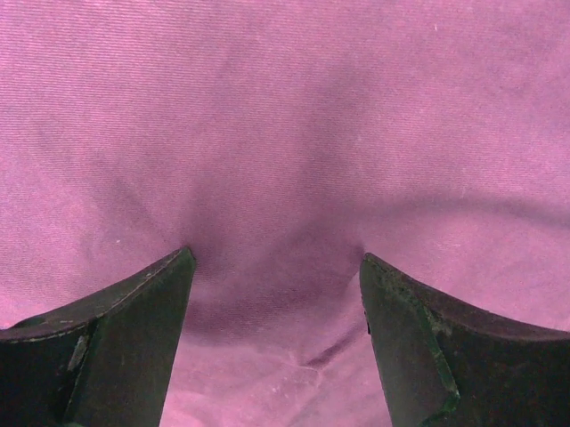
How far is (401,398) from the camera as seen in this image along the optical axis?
0.099 m

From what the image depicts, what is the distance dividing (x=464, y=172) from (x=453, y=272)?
0.052 metres

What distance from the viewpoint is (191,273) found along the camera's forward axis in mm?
146

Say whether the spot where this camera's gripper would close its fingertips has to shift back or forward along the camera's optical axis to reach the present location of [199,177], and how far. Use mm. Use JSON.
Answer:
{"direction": "back", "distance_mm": 24}

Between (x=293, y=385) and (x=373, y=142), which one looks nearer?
(x=373, y=142)

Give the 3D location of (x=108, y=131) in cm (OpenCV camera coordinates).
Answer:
(-5.6, -2.8, 11.4)

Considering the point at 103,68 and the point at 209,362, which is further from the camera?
the point at 209,362

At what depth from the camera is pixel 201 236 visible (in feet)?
0.459

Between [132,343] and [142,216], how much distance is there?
0.183ft

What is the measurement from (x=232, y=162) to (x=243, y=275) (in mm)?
54

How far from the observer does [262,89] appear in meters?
0.110

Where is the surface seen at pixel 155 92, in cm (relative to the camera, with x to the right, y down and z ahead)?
(-3.8, -3.8, 10.9)

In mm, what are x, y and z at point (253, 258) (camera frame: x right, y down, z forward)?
(-11, 18, 148)

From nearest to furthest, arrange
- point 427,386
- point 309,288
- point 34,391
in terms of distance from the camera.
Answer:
point 34,391, point 427,386, point 309,288

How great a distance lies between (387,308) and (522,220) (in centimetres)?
7.8

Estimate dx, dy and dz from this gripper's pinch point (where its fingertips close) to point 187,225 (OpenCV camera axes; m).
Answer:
(-0.034, -0.015, -0.012)

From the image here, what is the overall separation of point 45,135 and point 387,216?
12.6cm

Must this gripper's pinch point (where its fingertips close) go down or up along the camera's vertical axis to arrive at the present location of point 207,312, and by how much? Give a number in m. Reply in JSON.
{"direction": "down", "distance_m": 0.027}

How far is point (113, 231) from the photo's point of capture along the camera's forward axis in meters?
0.137

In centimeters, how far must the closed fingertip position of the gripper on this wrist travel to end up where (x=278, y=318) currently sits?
3.7

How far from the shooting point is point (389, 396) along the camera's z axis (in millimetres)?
109

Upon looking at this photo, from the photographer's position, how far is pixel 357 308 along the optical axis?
16.7 centimetres

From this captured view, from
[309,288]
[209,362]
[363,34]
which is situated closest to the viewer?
[363,34]

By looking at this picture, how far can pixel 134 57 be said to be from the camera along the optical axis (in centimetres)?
10.3

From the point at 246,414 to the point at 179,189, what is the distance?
6.23 inches

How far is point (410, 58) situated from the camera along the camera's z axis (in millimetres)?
107

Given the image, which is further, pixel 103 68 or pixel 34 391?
pixel 103 68
